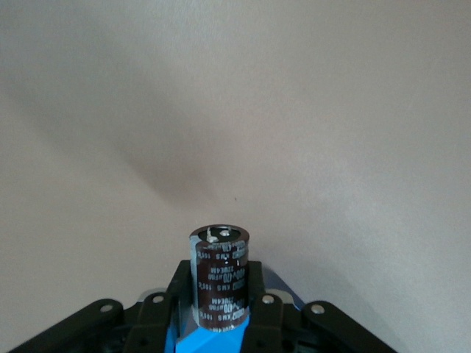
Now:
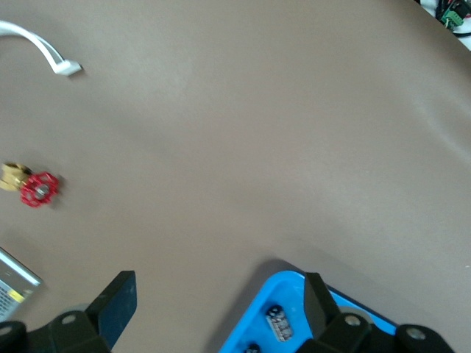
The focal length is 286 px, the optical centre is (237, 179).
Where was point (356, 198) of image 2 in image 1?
[433, 208]
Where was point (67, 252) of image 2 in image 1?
out of view
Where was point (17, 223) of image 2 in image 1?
out of view
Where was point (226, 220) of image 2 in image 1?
[196, 175]
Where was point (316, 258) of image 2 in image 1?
[326, 285]
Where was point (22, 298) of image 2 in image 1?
out of view
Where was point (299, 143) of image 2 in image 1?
[374, 75]
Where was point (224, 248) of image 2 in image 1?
[180, 221]
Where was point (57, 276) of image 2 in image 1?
out of view
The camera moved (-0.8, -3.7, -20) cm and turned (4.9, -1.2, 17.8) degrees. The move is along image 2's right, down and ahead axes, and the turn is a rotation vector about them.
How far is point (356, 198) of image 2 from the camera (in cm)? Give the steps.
Match in image 1: (433, 208)
Lens distortion: small
Without the rotation = (433, 208) rotated by (-4.9, 1.2, -17.8) degrees = (446, 169)
Disparity in x = 446 - 356 = 90 px
Pixels from centre = 446 - 237 = 209 px
Depth = (focal length · move right - pixels from centre · move ahead) / disparity = (286 · (-0.8) - 209 · (-20)) / 90 = (-228.8 - (-4180)) / 90 = 3951.2 / 90 = 43.9 cm
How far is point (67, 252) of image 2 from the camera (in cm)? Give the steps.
Match in image 1: out of view, so can't triangulate
Estimated depth ≈ 43.8 cm
